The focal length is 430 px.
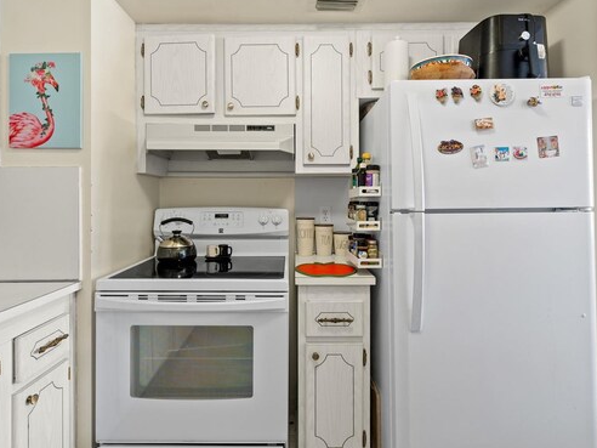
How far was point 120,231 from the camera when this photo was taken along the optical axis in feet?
6.48

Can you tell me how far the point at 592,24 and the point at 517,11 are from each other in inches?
16.5

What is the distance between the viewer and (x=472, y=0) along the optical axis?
6.37 feet

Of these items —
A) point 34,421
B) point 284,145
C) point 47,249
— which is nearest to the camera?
point 34,421

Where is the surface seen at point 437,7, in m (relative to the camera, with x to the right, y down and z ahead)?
(0.66, -1.03, 2.01)

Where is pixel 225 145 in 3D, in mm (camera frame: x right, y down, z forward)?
(-348, -374, 2003)

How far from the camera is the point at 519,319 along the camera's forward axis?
1.58m

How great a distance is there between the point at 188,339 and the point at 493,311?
1163mm

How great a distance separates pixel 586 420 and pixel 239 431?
128 centimetres

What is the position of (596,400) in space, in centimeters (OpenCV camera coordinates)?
(108, 64, 158)

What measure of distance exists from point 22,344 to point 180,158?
1.34 metres

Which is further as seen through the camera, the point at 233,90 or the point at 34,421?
the point at 233,90

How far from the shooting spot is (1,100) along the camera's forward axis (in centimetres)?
166

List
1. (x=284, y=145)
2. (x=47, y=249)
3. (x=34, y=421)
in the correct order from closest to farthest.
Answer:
1. (x=34, y=421)
2. (x=47, y=249)
3. (x=284, y=145)

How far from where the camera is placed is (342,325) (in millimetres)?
1865

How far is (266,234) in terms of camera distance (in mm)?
2386

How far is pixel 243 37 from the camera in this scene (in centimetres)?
215

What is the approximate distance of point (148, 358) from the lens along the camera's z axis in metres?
1.70

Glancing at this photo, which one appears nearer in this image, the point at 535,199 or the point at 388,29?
the point at 535,199

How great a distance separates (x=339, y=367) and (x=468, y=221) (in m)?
0.83

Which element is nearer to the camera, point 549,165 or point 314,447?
point 549,165

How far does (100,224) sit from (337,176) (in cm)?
129

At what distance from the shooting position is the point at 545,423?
158cm
